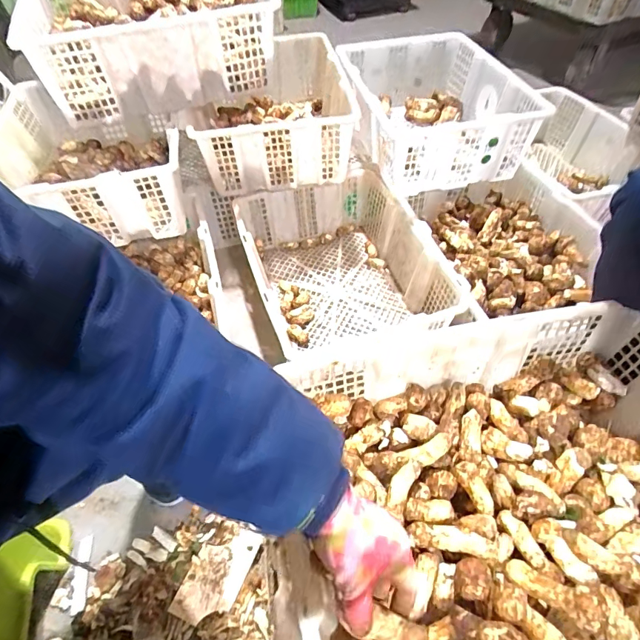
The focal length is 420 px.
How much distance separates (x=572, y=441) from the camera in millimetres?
519

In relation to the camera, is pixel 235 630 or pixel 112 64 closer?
pixel 235 630

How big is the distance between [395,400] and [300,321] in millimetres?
397

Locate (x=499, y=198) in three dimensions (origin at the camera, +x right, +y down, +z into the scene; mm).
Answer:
(439, -296, 1016)

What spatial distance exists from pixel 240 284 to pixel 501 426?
64.5 centimetres

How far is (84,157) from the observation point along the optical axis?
1038 mm

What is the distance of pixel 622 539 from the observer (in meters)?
0.448

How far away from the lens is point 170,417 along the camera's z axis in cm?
28.4

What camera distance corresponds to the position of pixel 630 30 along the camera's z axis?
4.920ft

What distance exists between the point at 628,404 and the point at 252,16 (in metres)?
0.907

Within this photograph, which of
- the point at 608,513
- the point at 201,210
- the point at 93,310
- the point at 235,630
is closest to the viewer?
the point at 93,310

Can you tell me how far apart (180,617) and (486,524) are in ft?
1.459

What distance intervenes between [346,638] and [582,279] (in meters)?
0.769

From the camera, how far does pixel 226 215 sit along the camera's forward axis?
102.2 cm

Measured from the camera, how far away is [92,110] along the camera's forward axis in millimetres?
807

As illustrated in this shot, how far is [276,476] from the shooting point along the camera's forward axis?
300 mm

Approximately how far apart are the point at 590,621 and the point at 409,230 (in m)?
0.682

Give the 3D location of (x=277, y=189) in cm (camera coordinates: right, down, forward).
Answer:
(-9.8, -30.1, 95.7)

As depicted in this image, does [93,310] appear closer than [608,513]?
Yes

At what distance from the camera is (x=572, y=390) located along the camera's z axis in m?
0.557

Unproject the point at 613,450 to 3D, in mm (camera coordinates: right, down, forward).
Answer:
(361, 161, 510)

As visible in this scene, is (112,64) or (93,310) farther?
(112,64)

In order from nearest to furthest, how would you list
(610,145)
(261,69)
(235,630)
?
1. (235,630)
2. (261,69)
3. (610,145)
